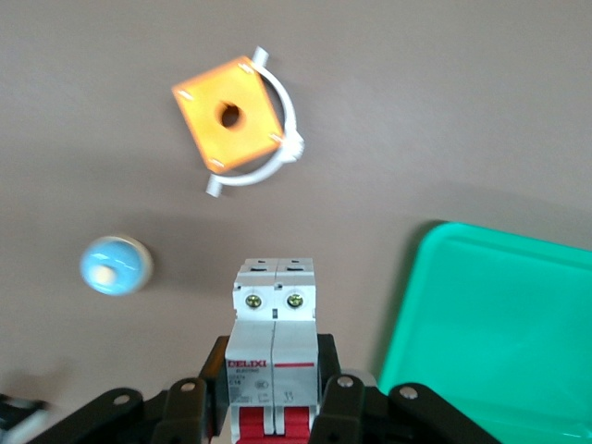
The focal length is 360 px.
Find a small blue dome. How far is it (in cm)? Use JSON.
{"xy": [114, 265], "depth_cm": 35.8}
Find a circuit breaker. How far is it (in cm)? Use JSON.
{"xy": [274, 347], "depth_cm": 14.1}
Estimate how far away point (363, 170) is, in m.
0.385
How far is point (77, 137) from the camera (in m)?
0.371
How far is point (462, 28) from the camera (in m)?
0.359
